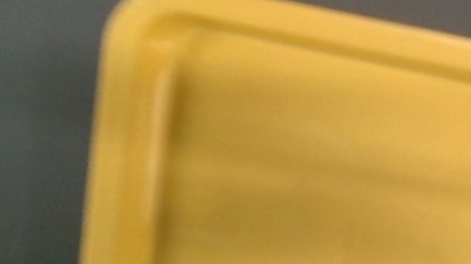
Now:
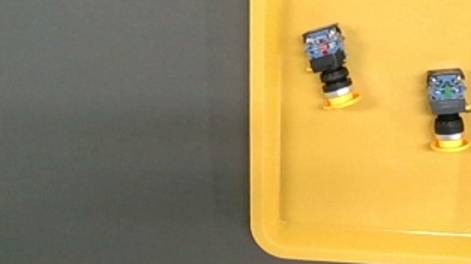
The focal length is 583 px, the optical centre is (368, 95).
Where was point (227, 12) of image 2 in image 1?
[75, 113]
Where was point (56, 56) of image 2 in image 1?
out of view
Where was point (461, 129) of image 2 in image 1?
out of view
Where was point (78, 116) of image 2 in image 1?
out of view
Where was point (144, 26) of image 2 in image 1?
out of view
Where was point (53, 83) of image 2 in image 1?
out of view
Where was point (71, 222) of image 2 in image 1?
out of view
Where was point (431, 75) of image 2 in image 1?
out of view
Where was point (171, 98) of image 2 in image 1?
out of view
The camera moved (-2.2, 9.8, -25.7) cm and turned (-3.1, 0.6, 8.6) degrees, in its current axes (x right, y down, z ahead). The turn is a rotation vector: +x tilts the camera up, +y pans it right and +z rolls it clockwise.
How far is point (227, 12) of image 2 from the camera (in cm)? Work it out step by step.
Match in image 1: (75, 113)
Lens distortion: small
Corrected for the turn = (75, 113) rotated by (3.1, -0.6, -8.6) degrees = (72, 126)
Shift in x = 72 - 227 = -155 px
Pixels from centre = 72 - 368 = -296 px
Depth = (focal length * move right - pixels from centre * move ahead) / shift = (583 * (-2.2) - (-296) * (-25.7)) / (-155) = (-1282.6 - 7607.2) / (-155) = -8889.8 / (-155) = 57.4 cm
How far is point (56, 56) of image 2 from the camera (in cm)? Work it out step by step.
Match in image 1: out of view, so can't triangulate
Depth by eye ≈ 58.9 cm
